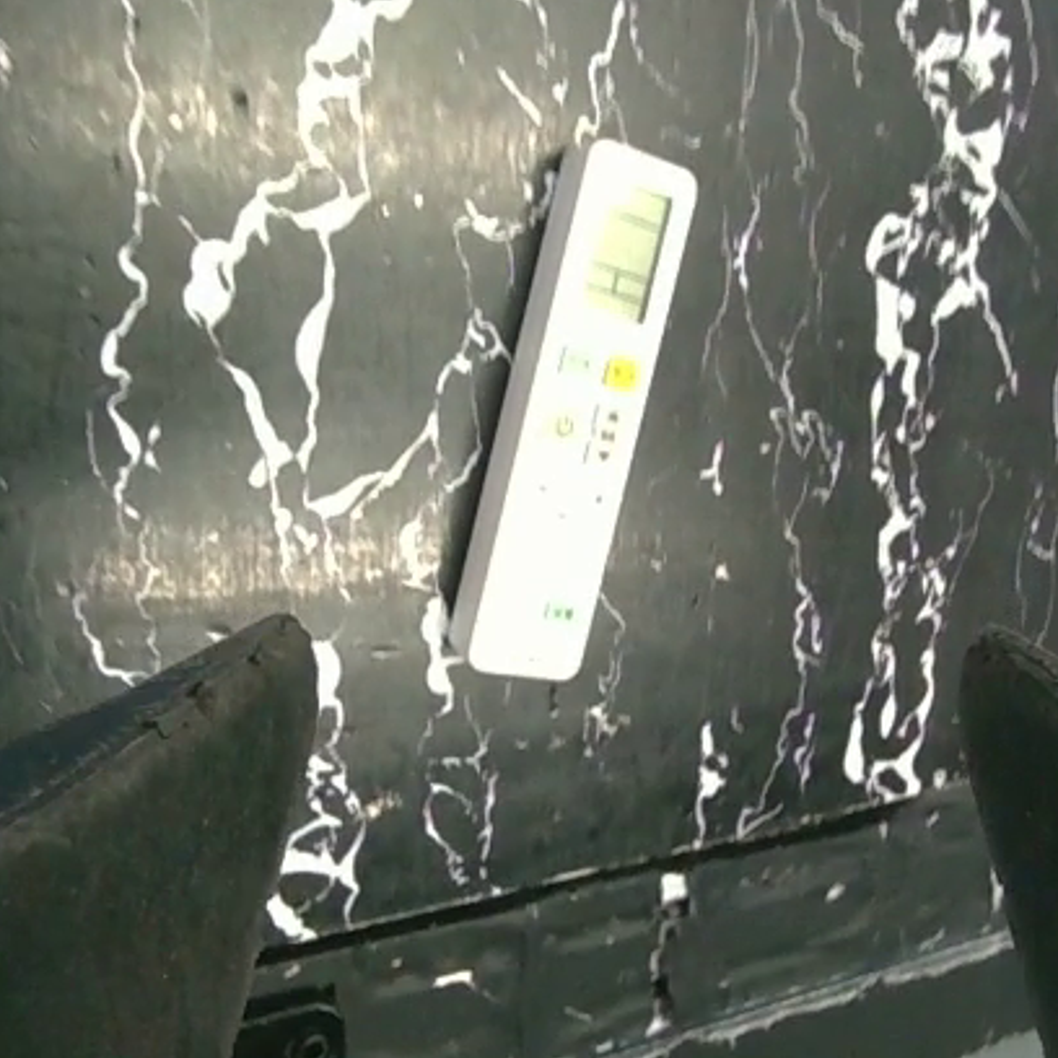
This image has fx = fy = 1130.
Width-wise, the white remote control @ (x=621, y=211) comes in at 0.038 meters.
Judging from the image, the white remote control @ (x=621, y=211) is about 0.149 meters long.
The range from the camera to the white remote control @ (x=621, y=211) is 0.307 meters.
